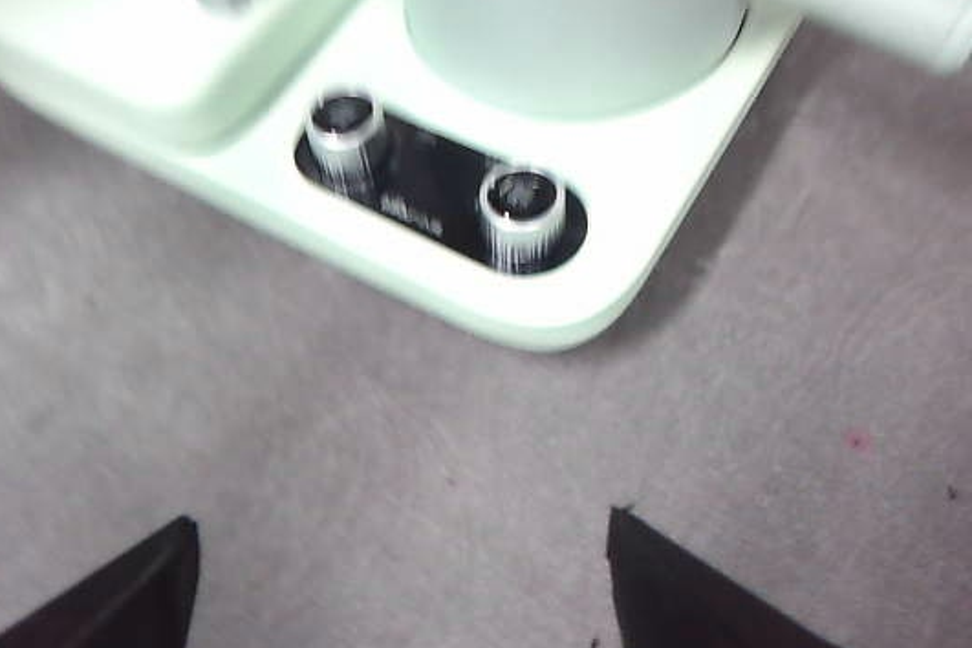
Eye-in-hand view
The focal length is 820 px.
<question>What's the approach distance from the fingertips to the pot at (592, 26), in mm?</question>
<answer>228</answer>
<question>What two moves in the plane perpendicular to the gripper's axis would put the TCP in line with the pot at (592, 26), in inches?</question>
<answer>right by 2.8 and up by 2.8</answer>
